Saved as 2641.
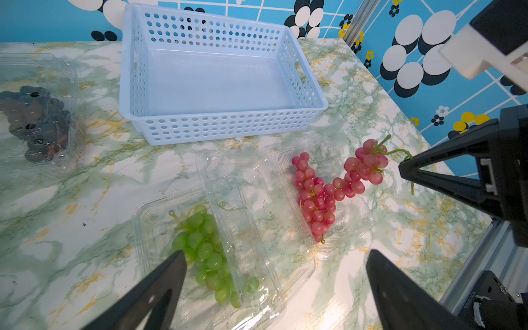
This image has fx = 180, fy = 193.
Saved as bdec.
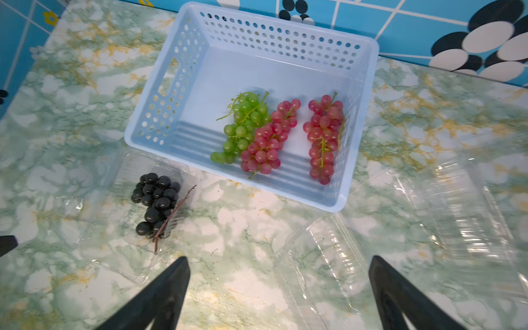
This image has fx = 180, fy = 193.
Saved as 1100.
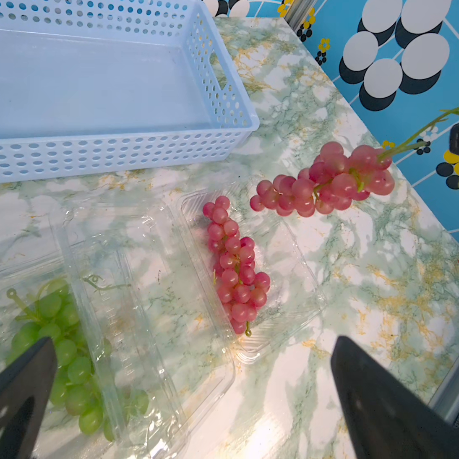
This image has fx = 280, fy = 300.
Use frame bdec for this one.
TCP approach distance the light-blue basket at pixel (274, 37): 33.2 centimetres
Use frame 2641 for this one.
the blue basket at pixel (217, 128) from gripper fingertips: 26.6 centimetres
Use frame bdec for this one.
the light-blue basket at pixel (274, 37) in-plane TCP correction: Left by 0.3 centimetres; up by 12.7 centimetres
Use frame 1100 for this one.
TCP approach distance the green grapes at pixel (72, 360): 9.0 centimetres
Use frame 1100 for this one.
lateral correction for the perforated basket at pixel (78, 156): Left by 12.1 centimetres
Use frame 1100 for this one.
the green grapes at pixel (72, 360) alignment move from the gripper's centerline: Left by 9.7 centimetres; down by 13.8 centimetres
